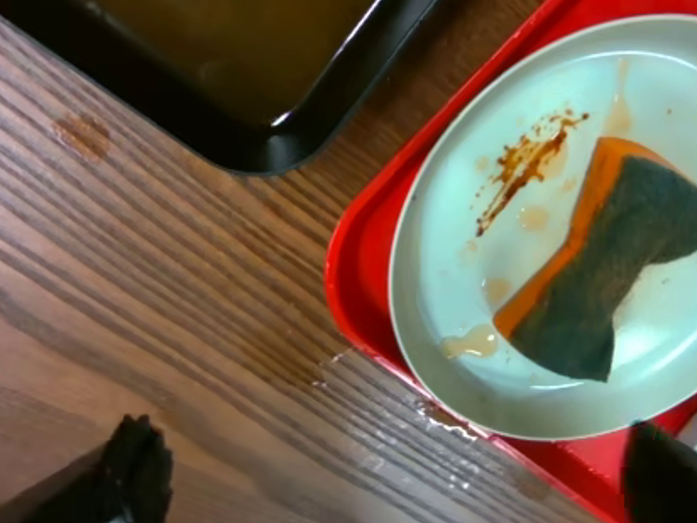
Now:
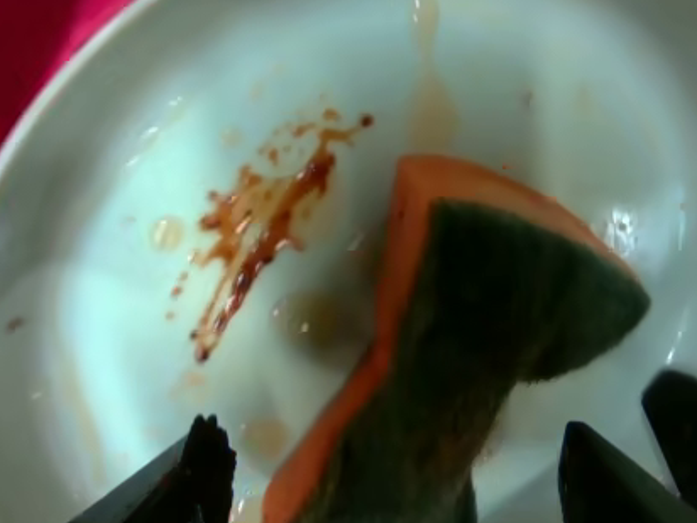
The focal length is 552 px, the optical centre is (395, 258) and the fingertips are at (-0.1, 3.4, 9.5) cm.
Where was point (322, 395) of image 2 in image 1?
[536, 266]
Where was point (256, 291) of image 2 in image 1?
[513, 200]
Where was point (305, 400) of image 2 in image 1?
[526, 268]
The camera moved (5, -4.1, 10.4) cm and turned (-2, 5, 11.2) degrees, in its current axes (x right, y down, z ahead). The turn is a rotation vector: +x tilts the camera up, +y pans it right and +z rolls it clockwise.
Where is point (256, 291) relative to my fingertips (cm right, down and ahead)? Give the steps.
Match in image 1: (513, 200)
Lens distortion: small
Corrected for the turn = (513, 200) rotated by (2, -5, -11.2) degrees = (449, 164)
Parallax in x = 449 - 256 = 193 px
Pixels from centre = 449 - 395 = 54 px
Depth = (focal length * move right - pixels from centre * move ahead) / parallax = (552 * 5 - 54 * 10.4) / 193 = (2760 - 561.6) / 193 = 2198.4 / 193 = 11.4 cm
Right of the camera = (x - centre x) * depth / focal length = (256 - 395) * 11.4 / 552 = -2.9 cm
Down from the camera = (y - centre y) * depth / focal length = (291 - 258) * 11.4 / 552 = 0.7 cm
Offset = (right, down, depth) - fingertips = (-2.9, 0.7, 11.4) - (-0.1, 3.4, 9.5) = (-2.8, -2.7, 1.9) cm
Is that point where the fingertips would close? no
